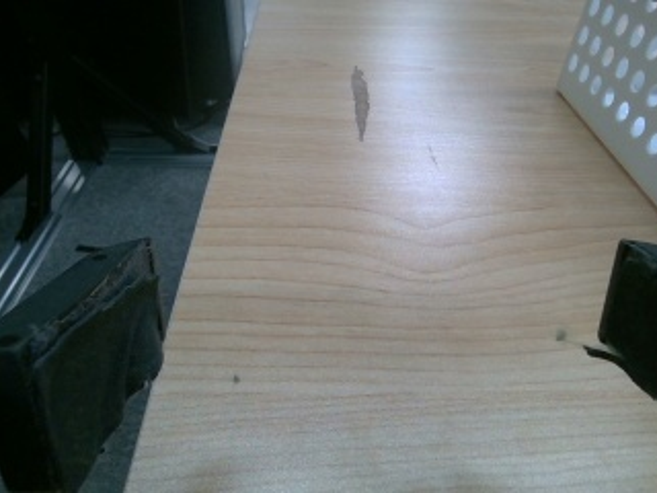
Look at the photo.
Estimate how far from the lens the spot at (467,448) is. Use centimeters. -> approx. 11.5 cm
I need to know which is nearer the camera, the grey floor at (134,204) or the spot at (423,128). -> the spot at (423,128)
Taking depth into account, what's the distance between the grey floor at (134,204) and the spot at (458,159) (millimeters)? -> approx. 1016 mm
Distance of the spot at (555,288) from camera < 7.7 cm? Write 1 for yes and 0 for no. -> 0
